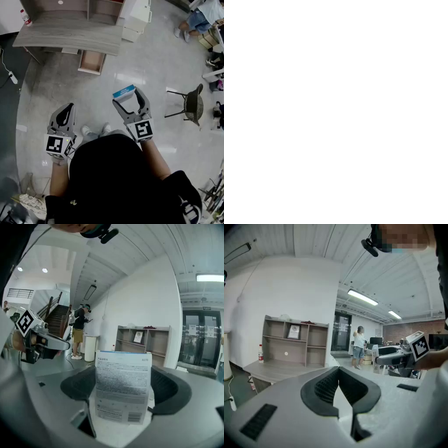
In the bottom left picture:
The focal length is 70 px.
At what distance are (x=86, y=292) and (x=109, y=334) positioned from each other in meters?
1.844

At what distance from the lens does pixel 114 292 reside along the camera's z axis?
1.754 m

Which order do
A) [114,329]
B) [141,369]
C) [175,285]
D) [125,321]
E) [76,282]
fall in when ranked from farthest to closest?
[76,282]
[114,329]
[125,321]
[175,285]
[141,369]

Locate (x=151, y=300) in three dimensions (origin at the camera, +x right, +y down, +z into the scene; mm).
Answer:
(578, -537, 805)

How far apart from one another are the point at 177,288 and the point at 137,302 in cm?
65.9

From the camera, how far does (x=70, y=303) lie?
360.9 cm

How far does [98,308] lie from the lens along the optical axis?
8.692 ft

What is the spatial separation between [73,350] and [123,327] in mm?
1540

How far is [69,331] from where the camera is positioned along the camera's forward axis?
5.580 feet

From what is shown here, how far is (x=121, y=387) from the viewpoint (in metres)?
0.079

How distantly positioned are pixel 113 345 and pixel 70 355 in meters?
1.641

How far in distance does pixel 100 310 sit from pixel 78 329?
115.7 centimetres

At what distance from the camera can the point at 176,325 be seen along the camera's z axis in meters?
0.520

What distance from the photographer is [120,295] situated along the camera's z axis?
4.925ft

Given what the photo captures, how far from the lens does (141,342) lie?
0.894m

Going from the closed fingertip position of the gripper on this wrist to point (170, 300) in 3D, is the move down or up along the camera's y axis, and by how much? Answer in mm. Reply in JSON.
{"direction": "up", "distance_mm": 512}

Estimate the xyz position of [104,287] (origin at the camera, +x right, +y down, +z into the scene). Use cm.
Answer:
(-32.9, -183.2, 220.2)

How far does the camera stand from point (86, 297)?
2.509 meters

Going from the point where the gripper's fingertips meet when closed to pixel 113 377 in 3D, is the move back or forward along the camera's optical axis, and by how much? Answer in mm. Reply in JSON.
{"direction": "back", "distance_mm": 25}

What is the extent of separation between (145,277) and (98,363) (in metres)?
1.527

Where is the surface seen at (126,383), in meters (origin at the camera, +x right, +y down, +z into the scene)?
(0.019, 0.065, 0.077)

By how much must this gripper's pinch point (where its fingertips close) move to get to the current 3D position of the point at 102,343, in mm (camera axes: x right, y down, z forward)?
(-297, 166, 1896)

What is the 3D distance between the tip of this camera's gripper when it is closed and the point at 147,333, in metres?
0.747

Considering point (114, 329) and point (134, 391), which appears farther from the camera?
point (114, 329)

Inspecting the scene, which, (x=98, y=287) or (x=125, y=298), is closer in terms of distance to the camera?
(x=125, y=298)

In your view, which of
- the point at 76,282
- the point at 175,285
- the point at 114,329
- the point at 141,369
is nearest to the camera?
the point at 141,369
